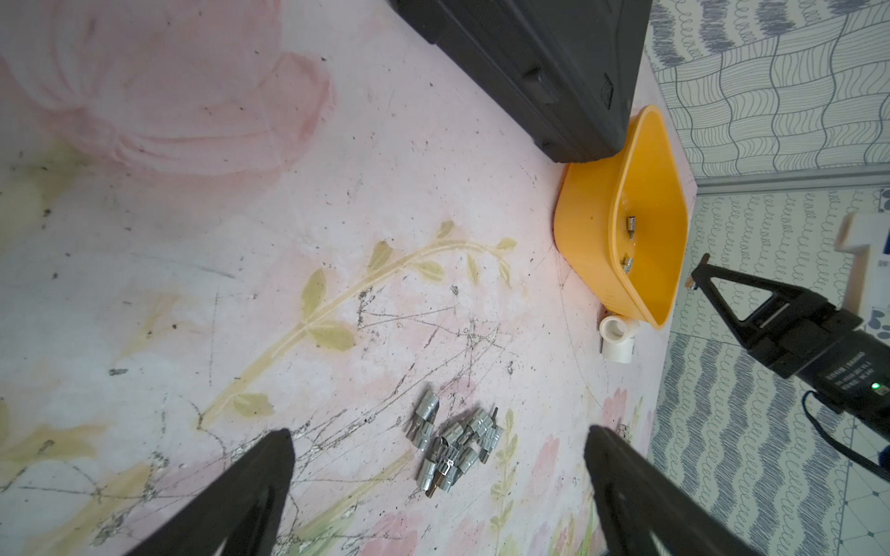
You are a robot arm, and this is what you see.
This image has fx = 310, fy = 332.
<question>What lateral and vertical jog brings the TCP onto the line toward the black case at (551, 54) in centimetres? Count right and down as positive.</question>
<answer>(+6.8, -11.2)</answer>
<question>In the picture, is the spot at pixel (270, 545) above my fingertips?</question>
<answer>no</answer>
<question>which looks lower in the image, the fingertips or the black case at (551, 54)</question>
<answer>the fingertips</answer>
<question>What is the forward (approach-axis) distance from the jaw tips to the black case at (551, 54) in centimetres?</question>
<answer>16.1</answer>
